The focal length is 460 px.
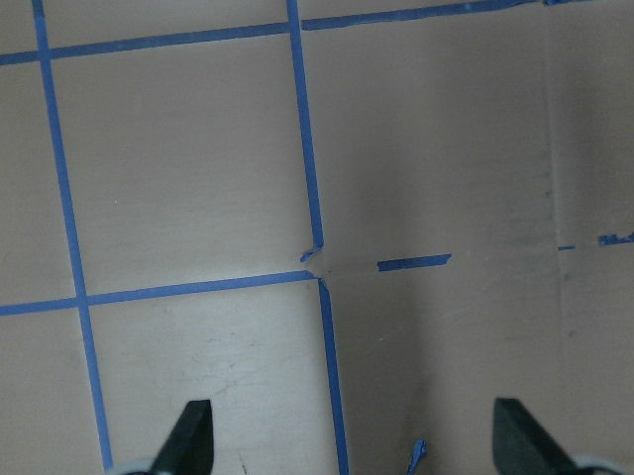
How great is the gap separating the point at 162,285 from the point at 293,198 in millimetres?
160

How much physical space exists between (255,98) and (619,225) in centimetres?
38.9

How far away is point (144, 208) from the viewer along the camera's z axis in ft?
1.504

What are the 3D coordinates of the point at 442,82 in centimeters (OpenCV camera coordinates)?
(11.9, -15.2, 45.2)

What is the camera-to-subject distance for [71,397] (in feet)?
1.553

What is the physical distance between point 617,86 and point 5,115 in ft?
1.990

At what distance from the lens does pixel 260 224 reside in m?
0.461

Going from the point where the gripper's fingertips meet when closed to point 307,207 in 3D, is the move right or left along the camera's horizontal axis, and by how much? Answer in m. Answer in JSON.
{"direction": "left", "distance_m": 0.026}

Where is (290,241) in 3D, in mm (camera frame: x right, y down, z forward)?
(-31, 5, 463)

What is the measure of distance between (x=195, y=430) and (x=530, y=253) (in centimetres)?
42.2

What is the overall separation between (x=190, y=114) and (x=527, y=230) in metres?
0.357

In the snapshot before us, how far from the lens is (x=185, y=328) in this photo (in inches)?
18.47

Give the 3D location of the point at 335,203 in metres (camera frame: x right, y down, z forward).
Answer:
(0.014, -0.034, 0.461)

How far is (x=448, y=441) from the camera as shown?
48.2cm

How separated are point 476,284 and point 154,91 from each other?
376 mm

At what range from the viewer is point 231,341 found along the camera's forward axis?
471 millimetres

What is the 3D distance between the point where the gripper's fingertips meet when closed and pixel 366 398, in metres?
0.337

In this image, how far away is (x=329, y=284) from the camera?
0.467 meters

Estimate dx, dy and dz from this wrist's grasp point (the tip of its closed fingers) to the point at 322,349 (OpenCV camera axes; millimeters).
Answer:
(-11, 58, 312)

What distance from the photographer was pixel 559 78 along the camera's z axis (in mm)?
452

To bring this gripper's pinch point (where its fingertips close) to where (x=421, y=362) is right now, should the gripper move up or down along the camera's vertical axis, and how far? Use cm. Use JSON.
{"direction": "down", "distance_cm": 7.2}

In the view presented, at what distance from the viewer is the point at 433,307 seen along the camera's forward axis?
470mm
